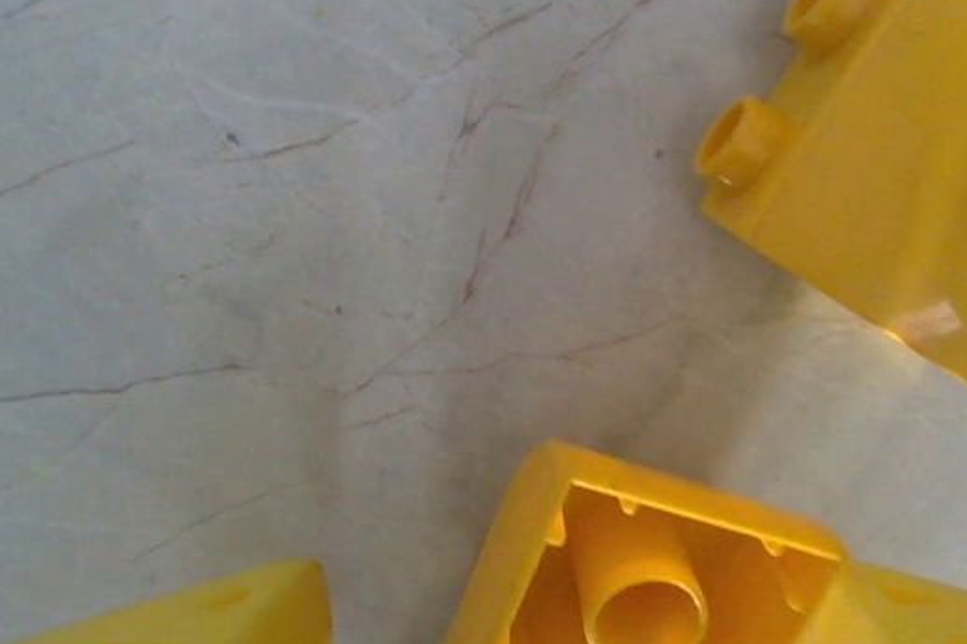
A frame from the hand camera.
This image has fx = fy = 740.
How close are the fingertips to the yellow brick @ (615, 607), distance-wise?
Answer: 14mm
